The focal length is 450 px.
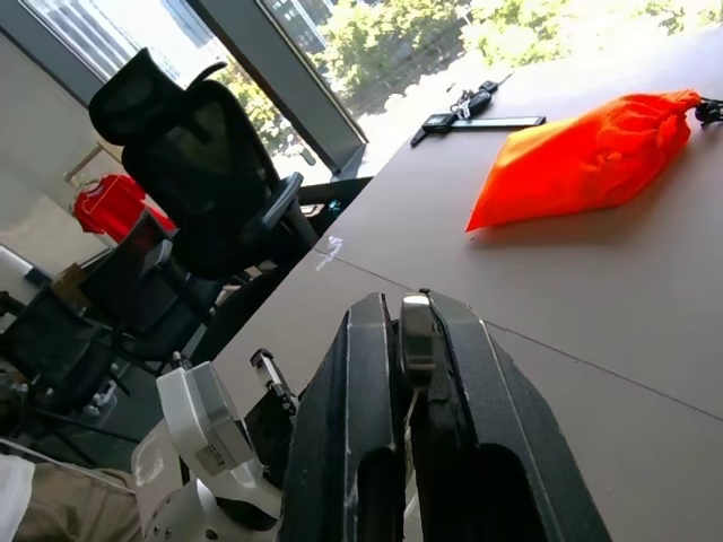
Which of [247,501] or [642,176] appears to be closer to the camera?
[247,501]

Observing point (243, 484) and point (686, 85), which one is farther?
point (686, 85)

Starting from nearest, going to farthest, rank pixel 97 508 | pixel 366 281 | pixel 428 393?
1. pixel 428 393
2. pixel 366 281
3. pixel 97 508

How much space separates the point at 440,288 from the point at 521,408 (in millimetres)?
397

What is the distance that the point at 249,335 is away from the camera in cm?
67.5

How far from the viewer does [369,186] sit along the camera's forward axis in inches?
29.14

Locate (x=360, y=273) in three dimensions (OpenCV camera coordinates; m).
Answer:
(0.003, -0.002, 0.580)

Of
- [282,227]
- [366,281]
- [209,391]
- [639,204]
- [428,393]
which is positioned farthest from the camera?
[282,227]

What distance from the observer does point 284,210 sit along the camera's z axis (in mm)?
1014

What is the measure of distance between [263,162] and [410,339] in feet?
3.665

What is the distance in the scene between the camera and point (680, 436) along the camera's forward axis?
9.88 inches

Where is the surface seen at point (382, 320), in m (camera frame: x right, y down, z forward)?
(0.004, 0.008, 0.082)

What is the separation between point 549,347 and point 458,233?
191 millimetres

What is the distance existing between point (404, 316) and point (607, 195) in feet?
1.201

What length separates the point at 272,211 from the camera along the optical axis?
0.987m

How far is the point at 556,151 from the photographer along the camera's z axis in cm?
39.5

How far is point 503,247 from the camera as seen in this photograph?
17.33 inches

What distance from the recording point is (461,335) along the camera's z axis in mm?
76

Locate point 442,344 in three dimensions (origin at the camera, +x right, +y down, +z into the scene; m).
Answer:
(0.014, 0.012, 0.075)

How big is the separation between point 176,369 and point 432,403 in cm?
19.0

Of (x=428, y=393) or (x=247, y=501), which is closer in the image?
(x=428, y=393)

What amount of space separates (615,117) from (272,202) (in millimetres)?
767

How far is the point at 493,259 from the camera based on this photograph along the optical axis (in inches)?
17.22
